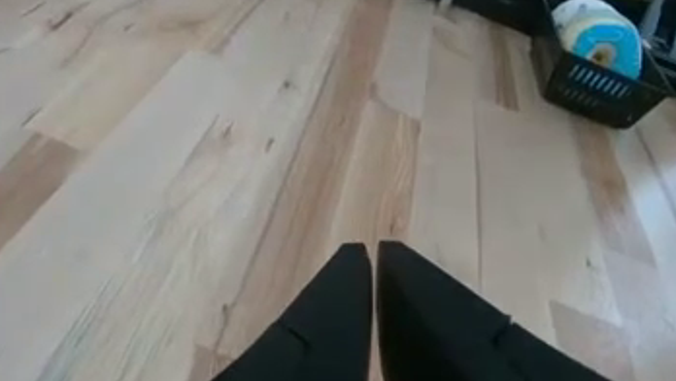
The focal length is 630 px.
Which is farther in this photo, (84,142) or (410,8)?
(410,8)

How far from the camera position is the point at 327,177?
38.1 centimetres

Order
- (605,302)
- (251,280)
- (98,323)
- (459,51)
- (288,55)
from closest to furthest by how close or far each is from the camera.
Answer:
1. (98,323)
2. (251,280)
3. (605,302)
4. (288,55)
5. (459,51)

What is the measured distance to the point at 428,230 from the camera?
37.7cm

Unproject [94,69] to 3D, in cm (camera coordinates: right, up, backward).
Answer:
(-15.1, 7.5, -38.1)

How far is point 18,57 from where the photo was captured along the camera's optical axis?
1.195 ft

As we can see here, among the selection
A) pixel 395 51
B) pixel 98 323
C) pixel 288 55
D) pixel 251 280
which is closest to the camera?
pixel 98 323

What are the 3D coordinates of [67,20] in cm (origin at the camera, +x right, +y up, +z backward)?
(-18.3, 11.5, -41.3)

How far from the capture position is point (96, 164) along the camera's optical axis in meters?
0.32

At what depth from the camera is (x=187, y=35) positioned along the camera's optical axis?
455 millimetres

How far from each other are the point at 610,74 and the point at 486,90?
0.365ft

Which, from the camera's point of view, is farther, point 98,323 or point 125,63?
point 125,63

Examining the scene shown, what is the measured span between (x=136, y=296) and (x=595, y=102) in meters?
0.47

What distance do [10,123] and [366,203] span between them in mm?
199

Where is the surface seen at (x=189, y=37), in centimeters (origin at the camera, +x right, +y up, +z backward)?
(-10.9, 11.2, -45.2)

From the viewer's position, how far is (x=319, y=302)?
0.266 feet

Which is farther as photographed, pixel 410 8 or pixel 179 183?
pixel 410 8

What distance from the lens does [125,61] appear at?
0.40 meters

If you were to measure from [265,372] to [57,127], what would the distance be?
0.31 meters

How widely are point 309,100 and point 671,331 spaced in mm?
271

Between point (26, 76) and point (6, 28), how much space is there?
0.06 meters

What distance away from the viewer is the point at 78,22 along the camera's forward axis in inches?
16.38

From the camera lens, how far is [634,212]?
0.48 metres
